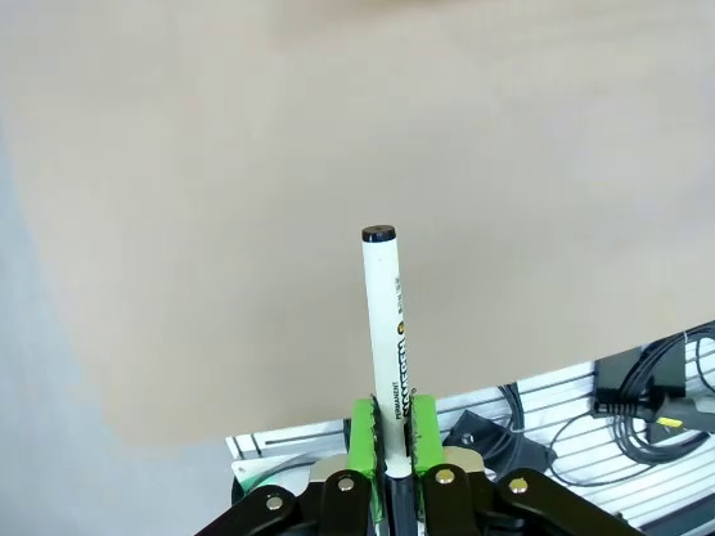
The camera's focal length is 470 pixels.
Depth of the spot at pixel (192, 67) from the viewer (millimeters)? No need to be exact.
365
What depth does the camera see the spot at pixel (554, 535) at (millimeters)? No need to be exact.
85
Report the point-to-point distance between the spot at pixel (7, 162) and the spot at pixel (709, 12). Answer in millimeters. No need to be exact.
1983
